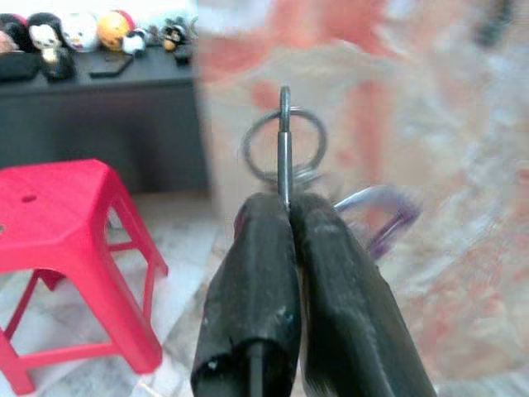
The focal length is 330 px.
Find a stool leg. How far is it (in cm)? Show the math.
Position in the image: (103, 289)
Opposite edges: (102, 324), (136, 304)
Size in the image = sqrt((136 - 102)^2 + (324 - 304)^2) = 39 px
Physical size: about 8.0 cm
Distance = focal length * physical size / size in the image = 330 * 8.0 / 39 = 67.7 cm
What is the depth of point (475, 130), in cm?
26.8
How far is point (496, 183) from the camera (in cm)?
30.3
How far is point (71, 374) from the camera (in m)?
0.843
